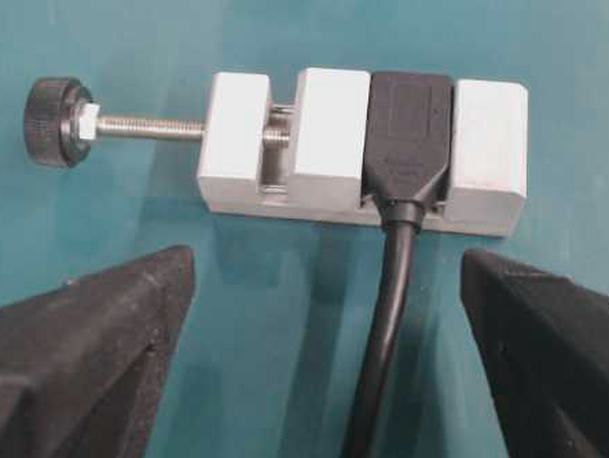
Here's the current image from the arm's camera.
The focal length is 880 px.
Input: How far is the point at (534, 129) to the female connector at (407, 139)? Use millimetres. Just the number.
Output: 40
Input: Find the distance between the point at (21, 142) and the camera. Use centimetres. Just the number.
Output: 19.5
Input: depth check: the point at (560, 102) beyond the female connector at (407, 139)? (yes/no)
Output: yes
